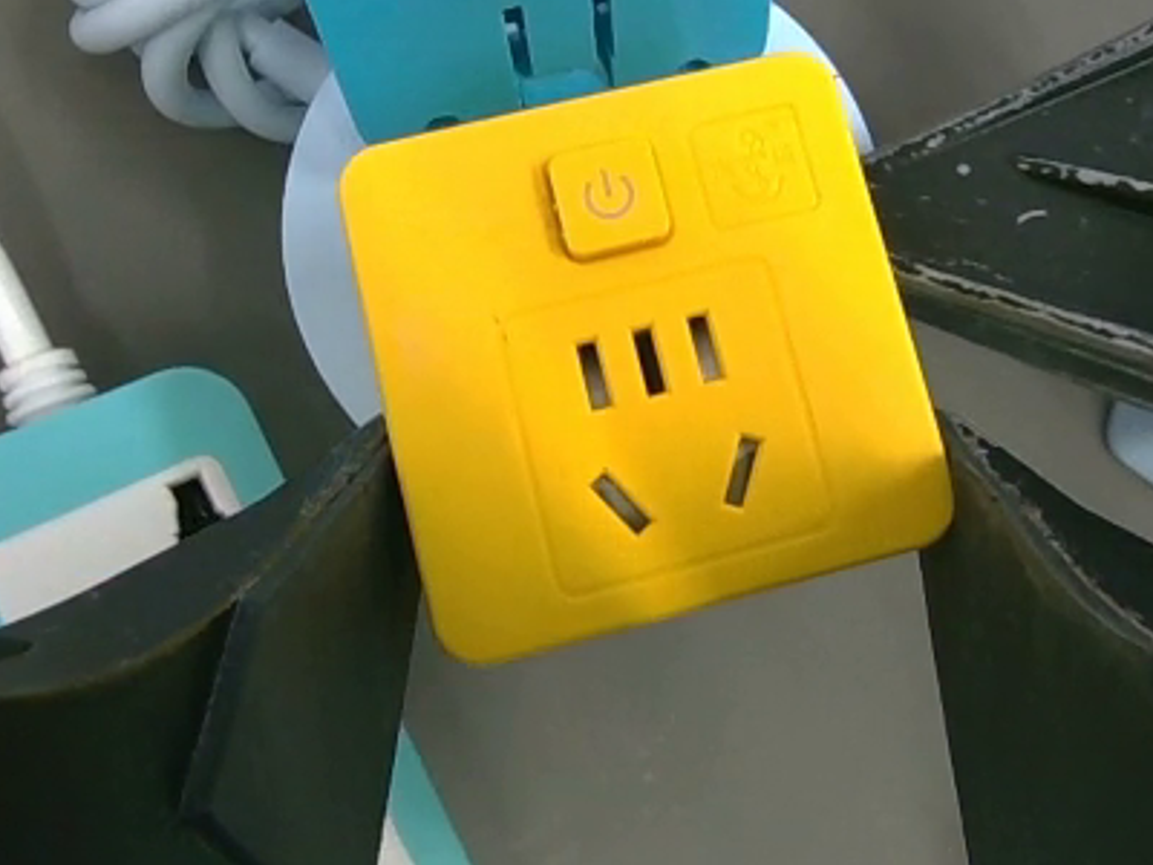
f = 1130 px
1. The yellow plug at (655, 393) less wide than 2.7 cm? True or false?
False
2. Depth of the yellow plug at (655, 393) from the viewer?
12.5 cm from the camera.
